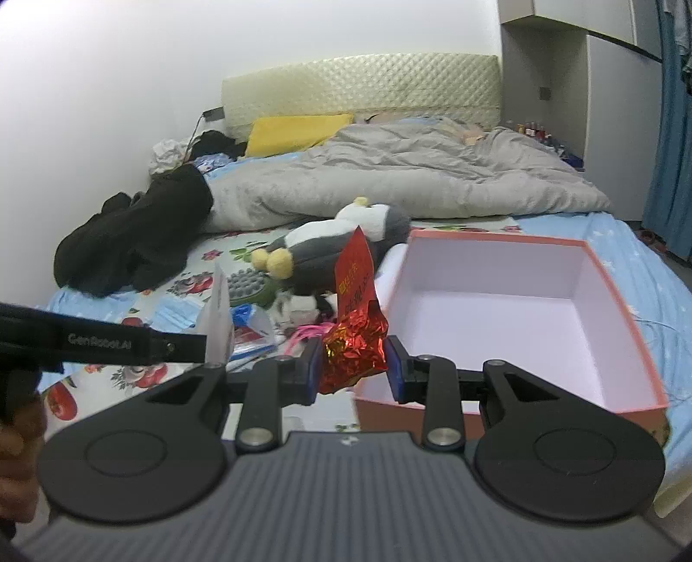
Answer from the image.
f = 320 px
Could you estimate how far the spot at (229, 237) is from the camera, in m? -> From the viewpoint of this photo, the spot at (229, 237) is 0.848 m away.
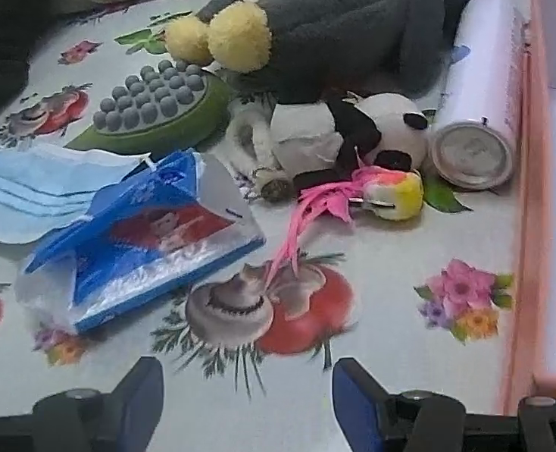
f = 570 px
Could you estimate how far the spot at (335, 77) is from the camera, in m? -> From the viewpoint of this photo, the spot at (335, 77) is 0.401 m away.
